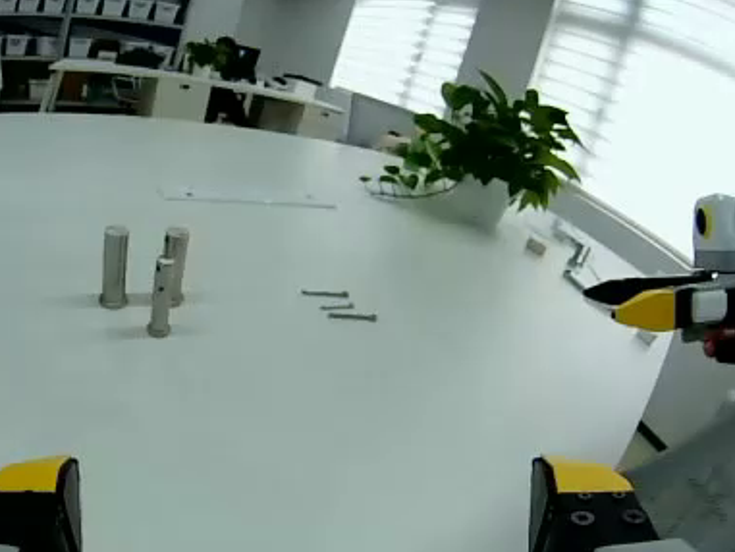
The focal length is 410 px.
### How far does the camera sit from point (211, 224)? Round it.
44 cm

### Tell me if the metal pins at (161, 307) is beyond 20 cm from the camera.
yes

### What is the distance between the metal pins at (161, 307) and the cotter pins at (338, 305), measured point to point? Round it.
17 cm

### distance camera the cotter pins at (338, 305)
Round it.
39 cm

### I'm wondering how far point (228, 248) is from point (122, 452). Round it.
26 cm

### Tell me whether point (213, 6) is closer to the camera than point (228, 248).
no

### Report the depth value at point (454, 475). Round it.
26 cm

